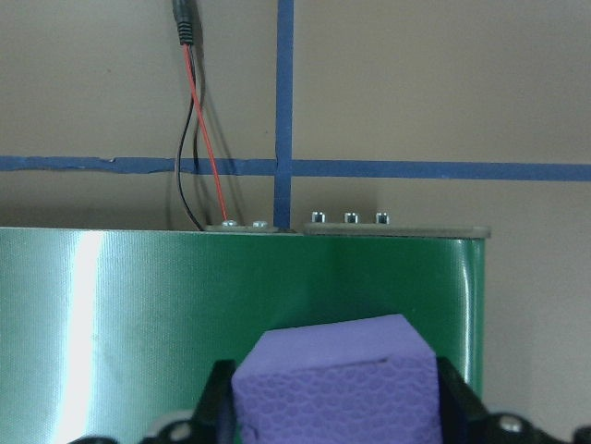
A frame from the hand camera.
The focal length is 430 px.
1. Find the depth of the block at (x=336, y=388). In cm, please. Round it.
approx. 14 centimeters
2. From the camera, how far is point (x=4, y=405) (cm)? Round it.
approx. 19 centimeters
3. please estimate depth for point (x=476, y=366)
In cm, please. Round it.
approx. 19 centimeters
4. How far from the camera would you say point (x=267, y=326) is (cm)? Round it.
approx. 18 centimeters
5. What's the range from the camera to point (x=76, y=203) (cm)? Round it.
approx. 27 centimeters
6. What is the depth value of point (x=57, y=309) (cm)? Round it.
approx. 19 centimeters
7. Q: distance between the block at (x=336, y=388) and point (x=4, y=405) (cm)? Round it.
approx. 16 centimeters
